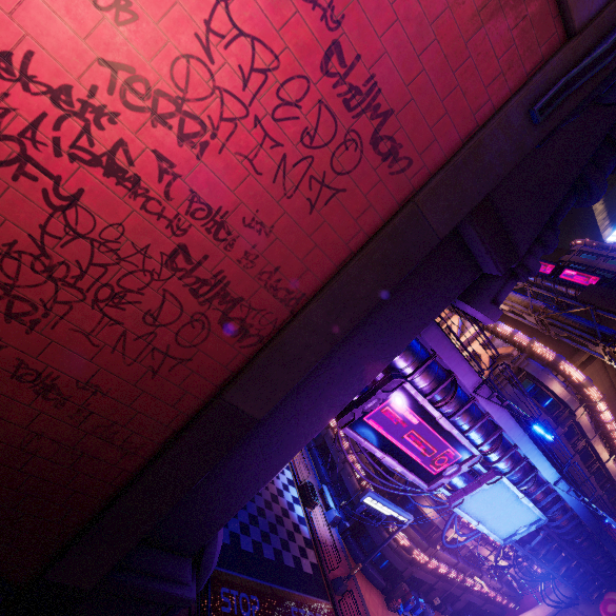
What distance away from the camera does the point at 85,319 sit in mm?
6732

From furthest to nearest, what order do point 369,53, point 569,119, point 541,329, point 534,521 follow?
point 541,329 → point 534,521 → point 569,119 → point 369,53

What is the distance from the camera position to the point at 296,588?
67.1 feet

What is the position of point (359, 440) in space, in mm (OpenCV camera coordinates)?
(2018, 5136, 12966)

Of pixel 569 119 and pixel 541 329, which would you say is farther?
pixel 541 329

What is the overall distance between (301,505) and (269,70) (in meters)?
30.2

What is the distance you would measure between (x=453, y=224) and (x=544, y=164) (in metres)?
4.54

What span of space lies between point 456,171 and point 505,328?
26.5 metres

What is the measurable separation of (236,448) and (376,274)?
6515 millimetres

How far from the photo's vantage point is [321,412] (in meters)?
10.4

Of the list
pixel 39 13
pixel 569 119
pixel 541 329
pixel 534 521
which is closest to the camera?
pixel 39 13

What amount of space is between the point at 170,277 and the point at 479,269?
8.66 meters

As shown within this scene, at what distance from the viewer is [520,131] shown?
7519 mm

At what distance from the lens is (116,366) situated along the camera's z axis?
23.7ft

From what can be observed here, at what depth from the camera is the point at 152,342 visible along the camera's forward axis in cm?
726

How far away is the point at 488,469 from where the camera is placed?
17.9 m

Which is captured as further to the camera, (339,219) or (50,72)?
(339,219)

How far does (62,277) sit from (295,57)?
5.84m

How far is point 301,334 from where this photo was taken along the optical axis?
7841 mm

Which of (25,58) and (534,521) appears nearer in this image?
(25,58)

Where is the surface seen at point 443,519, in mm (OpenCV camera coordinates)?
(10714, 16633, 26084)

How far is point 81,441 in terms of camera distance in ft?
25.0

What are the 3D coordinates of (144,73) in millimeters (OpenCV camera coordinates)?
(-2657, -3838, 5612)
